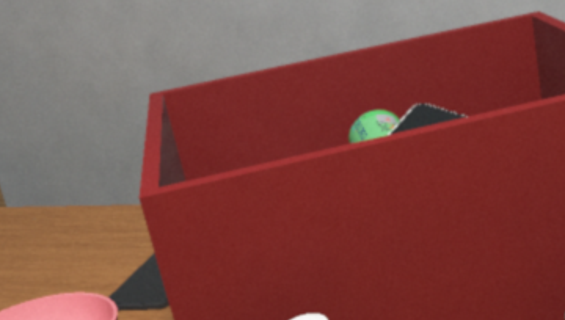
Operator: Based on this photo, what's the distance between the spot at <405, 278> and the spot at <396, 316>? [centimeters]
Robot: 3.1 cm
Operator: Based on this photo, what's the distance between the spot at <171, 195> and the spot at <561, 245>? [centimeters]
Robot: 29.2 cm
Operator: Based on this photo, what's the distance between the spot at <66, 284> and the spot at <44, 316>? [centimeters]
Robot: 17.4 cm
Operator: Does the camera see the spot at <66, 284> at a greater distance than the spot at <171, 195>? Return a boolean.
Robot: true
